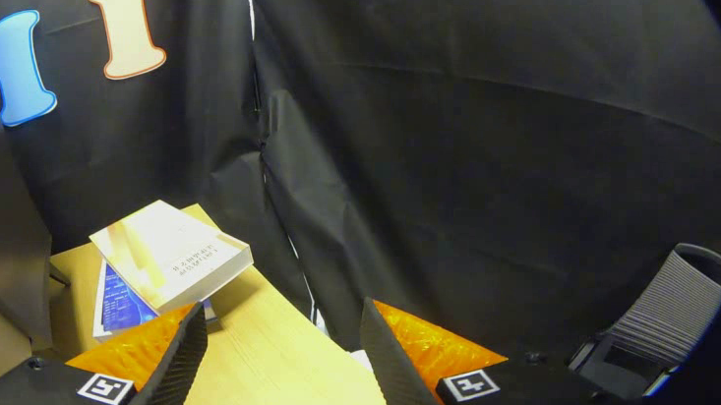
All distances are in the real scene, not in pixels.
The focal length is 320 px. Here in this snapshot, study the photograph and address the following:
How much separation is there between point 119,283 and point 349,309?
62.3 centimetres

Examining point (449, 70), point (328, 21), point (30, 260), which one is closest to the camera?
point (30, 260)

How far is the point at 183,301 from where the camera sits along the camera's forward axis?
1.074 ft

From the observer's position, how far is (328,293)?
33.35 inches

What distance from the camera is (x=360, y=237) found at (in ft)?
2.44

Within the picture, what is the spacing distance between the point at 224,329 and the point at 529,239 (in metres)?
0.51

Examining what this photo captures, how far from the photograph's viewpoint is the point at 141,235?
394 mm

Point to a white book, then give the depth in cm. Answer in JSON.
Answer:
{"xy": [170, 254], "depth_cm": 37.1}

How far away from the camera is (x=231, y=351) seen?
0.36m

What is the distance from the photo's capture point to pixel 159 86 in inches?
23.87

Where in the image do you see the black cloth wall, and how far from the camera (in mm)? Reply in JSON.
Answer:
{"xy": [487, 111], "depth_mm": 439}

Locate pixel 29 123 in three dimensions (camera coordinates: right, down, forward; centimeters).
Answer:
(-63.9, -16.7, 33.2)

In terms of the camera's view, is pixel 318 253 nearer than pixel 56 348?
No

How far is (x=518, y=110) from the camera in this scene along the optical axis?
40.6 centimetres

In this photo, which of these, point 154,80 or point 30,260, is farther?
point 154,80

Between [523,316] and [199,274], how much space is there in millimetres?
595

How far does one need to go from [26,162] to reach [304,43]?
680 mm

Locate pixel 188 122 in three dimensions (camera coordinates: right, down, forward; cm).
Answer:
(-44.8, -24.0, 71.3)

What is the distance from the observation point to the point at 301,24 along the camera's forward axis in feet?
1.87
